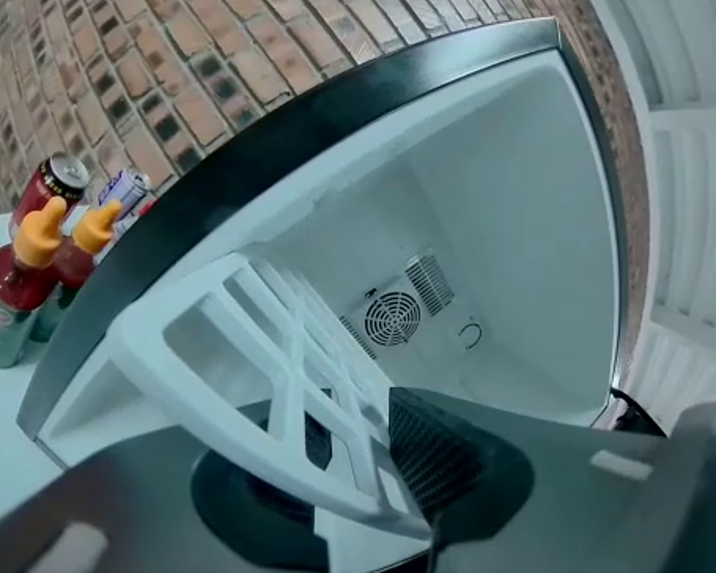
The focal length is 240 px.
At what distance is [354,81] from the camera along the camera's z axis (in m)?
0.065

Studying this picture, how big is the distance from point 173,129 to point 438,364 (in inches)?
23.59

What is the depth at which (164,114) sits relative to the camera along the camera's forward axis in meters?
0.280

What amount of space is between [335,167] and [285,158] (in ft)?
0.055

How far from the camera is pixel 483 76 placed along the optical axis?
0.234 ft

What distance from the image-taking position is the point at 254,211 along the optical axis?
0.071 metres

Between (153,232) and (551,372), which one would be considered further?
(551,372)

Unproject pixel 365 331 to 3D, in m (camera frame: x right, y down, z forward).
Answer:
(0.011, 0.061, 0.319)

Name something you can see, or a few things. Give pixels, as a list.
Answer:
- shelf (265,348)

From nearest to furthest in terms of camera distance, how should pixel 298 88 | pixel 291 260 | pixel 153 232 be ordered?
1. pixel 153 232
2. pixel 291 260
3. pixel 298 88

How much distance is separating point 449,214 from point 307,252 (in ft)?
0.614

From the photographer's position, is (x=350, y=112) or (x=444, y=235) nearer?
(x=350, y=112)

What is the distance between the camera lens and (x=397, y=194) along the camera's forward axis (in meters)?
0.283

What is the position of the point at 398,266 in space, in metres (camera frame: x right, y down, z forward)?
(0.054, -0.026, 0.311)

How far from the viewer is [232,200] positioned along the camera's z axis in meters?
0.068

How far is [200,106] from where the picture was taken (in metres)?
0.294

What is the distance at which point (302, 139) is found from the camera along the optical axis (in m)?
0.068

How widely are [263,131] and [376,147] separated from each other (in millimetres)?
38
